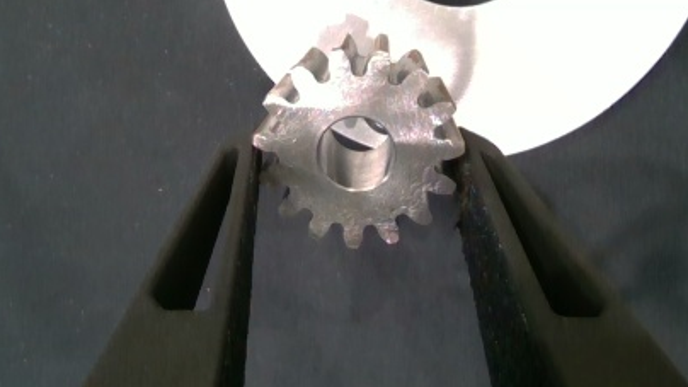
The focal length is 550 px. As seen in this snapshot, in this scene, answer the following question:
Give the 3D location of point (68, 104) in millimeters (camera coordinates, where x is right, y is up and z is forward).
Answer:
(-83, 27, 160)

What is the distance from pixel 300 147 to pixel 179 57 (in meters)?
0.066

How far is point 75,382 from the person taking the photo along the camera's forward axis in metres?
0.188

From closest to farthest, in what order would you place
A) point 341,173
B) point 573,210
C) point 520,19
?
1. point 341,173
2. point 520,19
3. point 573,210

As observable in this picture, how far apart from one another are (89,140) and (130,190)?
0.019m

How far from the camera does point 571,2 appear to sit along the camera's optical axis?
150 millimetres

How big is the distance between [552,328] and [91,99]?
0.140m

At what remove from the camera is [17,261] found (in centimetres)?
17.4

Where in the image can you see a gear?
(358, 150)

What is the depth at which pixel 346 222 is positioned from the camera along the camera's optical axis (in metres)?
0.121

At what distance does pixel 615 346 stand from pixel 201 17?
131mm

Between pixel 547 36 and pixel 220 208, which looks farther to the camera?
pixel 547 36

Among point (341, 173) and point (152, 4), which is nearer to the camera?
point (341, 173)

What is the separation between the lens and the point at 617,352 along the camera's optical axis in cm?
7.5

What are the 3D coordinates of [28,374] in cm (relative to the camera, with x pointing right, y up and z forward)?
(-10.9, -6.2, 18.6)

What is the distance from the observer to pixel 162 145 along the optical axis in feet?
0.541

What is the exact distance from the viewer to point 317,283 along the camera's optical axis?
0.597 feet

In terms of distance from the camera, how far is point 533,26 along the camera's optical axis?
0.151 m
